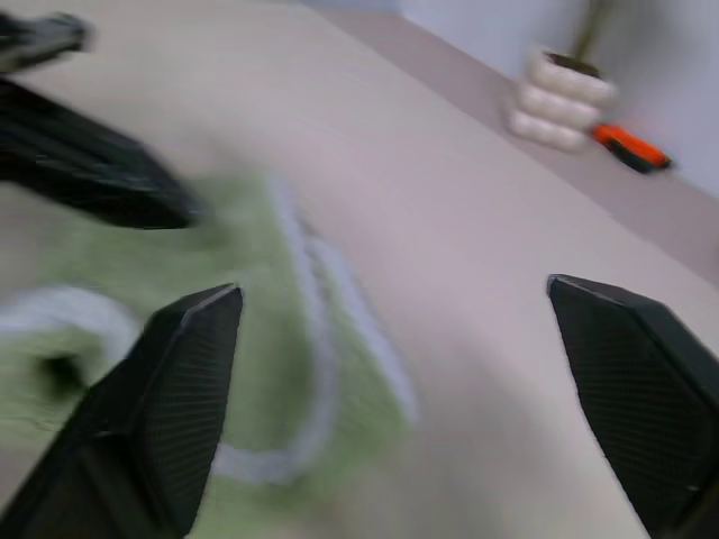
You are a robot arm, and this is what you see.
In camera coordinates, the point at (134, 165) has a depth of 152 mm.
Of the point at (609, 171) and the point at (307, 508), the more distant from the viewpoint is the point at (609, 171).
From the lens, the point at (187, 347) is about 72 mm away.
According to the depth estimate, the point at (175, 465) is 66 mm from the camera.
